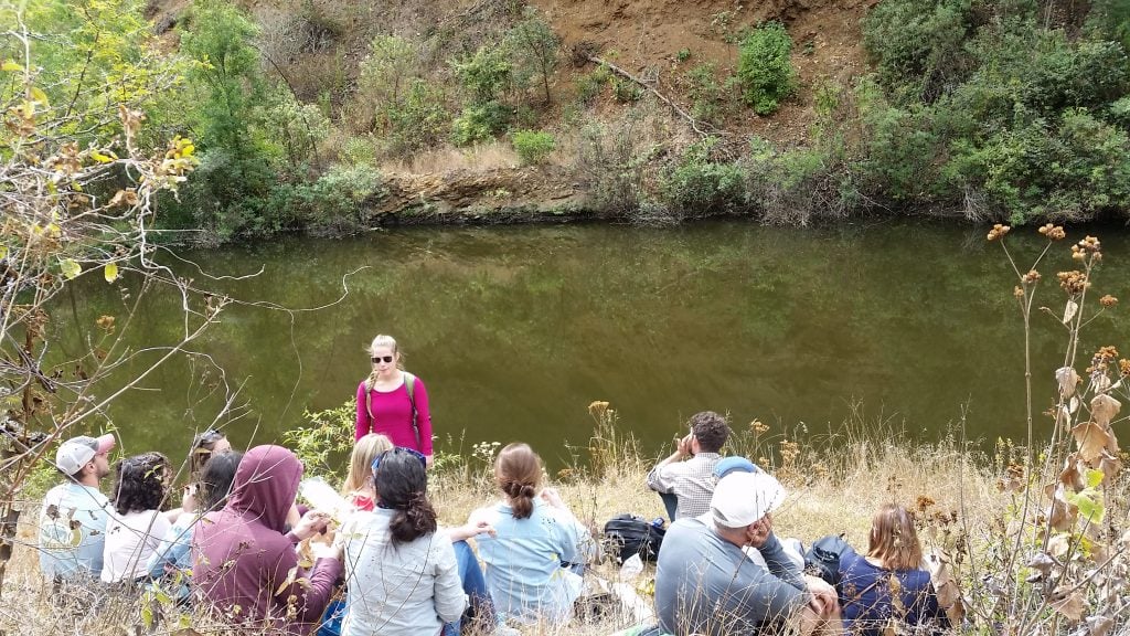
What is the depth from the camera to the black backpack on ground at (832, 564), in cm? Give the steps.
Edge pixels: (841, 534), (817, 576)
Real size across the view ≈ 19.8 cm
Size in the image = √((841 − 817)² + (576 − 534)²) = 48 px
Focal length ≈ 760 px
Distance from the camera = focal length × real size / size in the image = 760 × 19.8 / 48 = 313.5 cm
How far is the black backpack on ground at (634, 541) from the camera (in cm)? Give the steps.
Edge pixels: (602, 531), (665, 531)
Real size across the view ≈ 33.0 cm
Size in the image = 665 − 602 = 63 px
Distance from the camera = focal length × real size / size in the image = 760 × 33.0 / 63 = 398.1 cm
